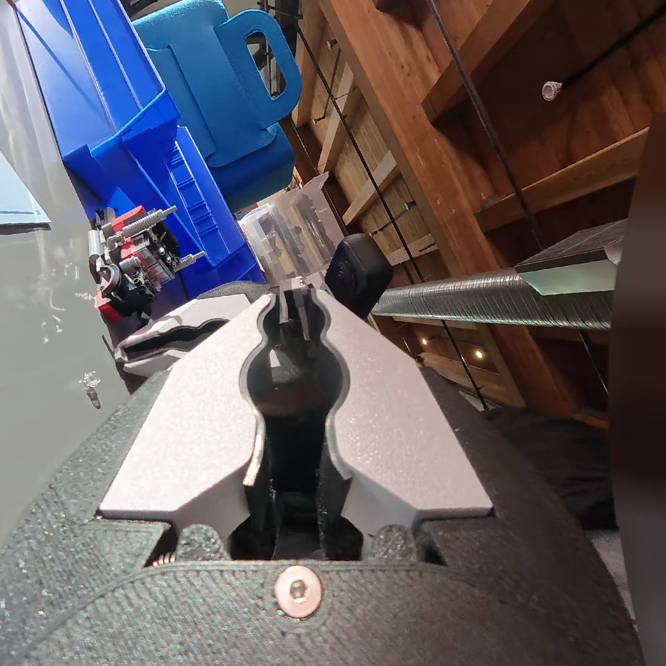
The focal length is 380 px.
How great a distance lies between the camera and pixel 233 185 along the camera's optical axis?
692 millimetres

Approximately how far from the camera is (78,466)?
0.218 feet

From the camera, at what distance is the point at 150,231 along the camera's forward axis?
248mm

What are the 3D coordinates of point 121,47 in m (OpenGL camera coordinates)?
(-0.187, 0.248, -0.314)

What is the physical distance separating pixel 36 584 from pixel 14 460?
0.09 meters

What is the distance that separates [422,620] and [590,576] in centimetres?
2.8

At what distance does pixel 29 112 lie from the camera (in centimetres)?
27.2

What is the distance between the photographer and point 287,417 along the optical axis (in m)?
0.34

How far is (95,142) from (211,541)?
0.34 metres

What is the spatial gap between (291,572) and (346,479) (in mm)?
21

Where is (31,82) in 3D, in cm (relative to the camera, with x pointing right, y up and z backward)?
(-27.0, 22.2, -31.3)

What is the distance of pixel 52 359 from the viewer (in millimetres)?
157

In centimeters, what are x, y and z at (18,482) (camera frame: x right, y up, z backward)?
(-10.2, -4.8, -11.2)

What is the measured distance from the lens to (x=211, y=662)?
4.3cm

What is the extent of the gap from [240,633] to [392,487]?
3.3 cm

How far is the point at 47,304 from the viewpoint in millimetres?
173

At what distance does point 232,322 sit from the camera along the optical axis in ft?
0.36
